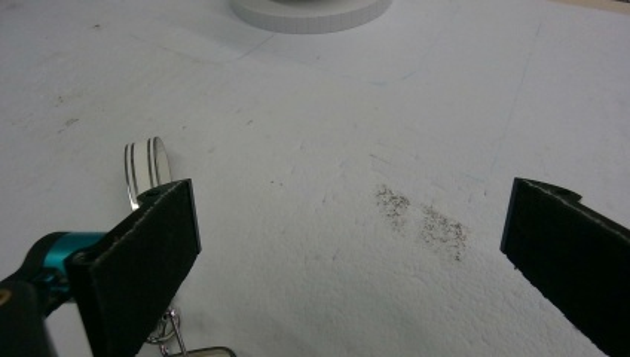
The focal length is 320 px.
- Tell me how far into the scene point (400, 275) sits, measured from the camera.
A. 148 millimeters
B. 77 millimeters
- A
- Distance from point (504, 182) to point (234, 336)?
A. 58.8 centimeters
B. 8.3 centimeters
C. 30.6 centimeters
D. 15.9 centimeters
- D
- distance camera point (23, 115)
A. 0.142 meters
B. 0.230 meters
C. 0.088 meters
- B
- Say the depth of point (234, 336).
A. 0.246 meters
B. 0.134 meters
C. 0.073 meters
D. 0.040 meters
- B
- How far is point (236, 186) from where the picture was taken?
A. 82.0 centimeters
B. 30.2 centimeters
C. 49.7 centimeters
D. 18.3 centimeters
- D
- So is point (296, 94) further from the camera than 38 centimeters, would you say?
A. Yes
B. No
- B
